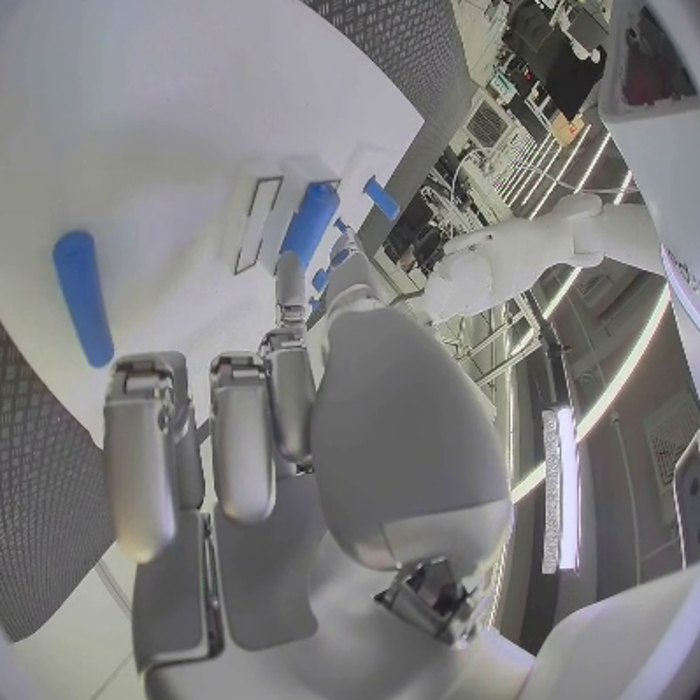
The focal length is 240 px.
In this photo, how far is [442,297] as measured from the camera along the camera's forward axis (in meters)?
0.36

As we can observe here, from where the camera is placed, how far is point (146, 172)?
55 mm

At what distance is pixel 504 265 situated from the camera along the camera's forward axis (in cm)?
33.7

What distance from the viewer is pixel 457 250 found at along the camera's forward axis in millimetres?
354

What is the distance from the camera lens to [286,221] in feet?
0.48

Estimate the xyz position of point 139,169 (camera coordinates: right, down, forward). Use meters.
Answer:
(-0.073, -0.050, 0.051)

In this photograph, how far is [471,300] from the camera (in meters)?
0.35

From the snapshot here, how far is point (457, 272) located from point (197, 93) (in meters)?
0.37

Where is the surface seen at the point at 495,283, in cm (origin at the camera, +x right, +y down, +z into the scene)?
(24.6, -8.6, 34.9)

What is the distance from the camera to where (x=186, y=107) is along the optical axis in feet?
0.17

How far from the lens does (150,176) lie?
57 mm

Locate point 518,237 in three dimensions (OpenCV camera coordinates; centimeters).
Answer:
(28.6, -14.5, 32.1)

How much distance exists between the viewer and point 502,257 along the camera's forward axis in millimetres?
334
